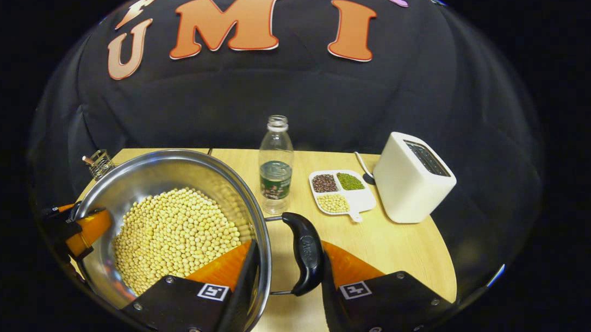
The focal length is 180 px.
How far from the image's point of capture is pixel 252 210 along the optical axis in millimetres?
132

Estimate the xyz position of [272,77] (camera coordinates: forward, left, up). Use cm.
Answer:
(49.3, 6.9, 32.7)

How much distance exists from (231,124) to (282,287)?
57.1cm

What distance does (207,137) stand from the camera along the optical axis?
0.586 metres

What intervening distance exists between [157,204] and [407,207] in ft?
1.521

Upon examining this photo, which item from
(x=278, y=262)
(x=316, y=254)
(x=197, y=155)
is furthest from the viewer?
(x=278, y=262)

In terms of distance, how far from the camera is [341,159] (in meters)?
0.599

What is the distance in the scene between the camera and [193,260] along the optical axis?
0.140 meters

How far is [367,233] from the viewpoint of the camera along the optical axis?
33.3 cm

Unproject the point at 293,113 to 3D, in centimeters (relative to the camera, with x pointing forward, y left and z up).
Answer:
(58.7, 0.4, 20.9)

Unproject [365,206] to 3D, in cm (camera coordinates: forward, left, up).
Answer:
(38.8, -17.2, -11.1)

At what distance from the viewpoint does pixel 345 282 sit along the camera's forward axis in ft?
0.231

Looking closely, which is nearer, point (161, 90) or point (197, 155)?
point (197, 155)

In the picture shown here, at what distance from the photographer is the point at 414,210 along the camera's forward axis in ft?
1.028

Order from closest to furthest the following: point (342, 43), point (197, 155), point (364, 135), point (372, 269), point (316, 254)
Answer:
point (372, 269)
point (316, 254)
point (197, 155)
point (342, 43)
point (364, 135)

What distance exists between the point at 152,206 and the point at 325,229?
0.326 m

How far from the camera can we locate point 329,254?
0.109 metres

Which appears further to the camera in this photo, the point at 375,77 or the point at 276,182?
the point at 375,77

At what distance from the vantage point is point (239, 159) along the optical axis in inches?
21.36

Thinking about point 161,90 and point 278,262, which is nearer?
point 278,262

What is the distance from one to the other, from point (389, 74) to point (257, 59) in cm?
46.9

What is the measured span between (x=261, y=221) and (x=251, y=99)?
0.522 metres

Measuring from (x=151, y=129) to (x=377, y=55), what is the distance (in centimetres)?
91.3
